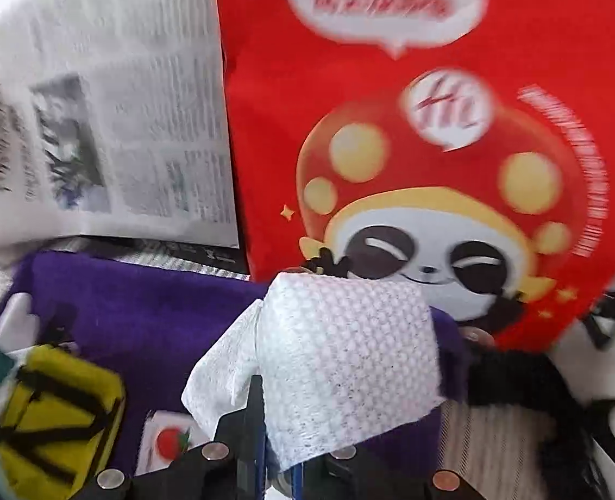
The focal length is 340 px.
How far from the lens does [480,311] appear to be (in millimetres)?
183

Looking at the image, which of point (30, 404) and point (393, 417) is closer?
point (393, 417)

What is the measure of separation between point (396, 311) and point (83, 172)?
0.712 ft

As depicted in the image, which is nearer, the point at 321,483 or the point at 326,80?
the point at 321,483

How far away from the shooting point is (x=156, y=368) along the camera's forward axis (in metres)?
0.19

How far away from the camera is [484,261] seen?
0.16m

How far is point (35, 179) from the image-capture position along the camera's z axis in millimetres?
194

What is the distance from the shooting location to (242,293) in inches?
7.97

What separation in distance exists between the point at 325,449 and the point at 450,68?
137 millimetres

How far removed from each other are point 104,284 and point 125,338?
0.04 m

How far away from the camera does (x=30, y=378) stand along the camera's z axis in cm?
13.8

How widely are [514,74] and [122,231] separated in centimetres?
25.2

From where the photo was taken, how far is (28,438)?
11.8 centimetres

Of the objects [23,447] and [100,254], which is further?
[100,254]

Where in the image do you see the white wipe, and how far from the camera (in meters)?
(342, 360), 0.084 meters

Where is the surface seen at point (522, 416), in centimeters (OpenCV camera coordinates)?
(16.0, 11.1, 18.2)

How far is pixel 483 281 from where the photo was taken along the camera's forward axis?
16.7cm

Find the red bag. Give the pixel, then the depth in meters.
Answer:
(462, 147), 0.128 meters

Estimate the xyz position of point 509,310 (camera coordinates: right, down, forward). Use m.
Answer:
(0.125, 0.032, 0.175)
